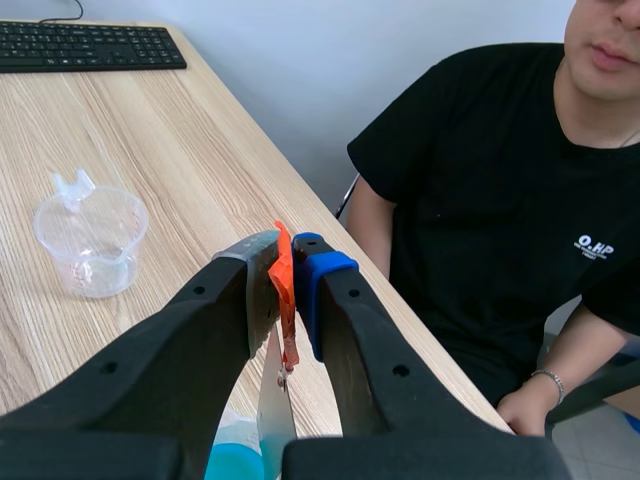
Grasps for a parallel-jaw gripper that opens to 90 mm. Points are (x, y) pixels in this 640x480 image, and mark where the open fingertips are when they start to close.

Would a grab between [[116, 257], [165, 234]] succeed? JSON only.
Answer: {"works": false, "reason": "slips"}

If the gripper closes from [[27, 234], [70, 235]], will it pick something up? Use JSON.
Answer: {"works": true}

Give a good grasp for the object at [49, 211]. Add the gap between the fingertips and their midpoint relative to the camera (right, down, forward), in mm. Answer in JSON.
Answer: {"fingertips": [[27, 222], [84, 221]], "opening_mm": 48, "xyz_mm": [-263, -16, 378]}

